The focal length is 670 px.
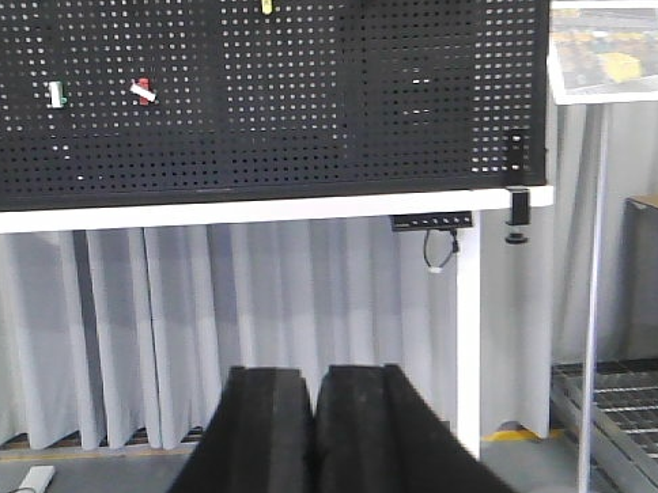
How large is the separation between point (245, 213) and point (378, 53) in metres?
0.319

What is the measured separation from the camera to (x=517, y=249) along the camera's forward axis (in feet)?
5.929

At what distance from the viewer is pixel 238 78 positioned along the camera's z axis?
101.4 cm

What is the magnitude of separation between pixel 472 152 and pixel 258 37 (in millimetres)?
377

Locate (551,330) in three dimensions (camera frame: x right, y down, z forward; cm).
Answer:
(60.2, 22.9, 185.8)

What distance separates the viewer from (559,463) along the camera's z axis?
1.838 metres

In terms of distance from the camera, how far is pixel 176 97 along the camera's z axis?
39.94 inches

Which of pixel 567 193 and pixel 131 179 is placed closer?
pixel 131 179

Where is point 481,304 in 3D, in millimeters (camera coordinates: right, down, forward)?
(414, 159, 1848)

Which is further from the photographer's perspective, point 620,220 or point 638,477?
point 620,220

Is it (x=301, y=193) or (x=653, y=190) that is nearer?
(x=301, y=193)

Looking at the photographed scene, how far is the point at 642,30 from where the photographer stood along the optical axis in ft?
4.225

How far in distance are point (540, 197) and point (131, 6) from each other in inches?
27.00

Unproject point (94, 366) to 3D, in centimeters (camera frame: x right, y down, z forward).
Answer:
(-64.8, 33.1, 186.4)

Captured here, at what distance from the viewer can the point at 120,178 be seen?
1041 millimetres

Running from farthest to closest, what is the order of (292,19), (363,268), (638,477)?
(363,268) > (638,477) > (292,19)

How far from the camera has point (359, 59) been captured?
3.357 ft

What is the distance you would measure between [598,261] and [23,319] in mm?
1439

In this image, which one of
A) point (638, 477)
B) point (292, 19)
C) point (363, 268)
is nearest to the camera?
point (292, 19)

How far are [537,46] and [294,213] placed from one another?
453mm

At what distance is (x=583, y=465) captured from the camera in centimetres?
151.9

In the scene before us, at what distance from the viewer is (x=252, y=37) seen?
1.000m

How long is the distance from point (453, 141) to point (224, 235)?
0.865 metres
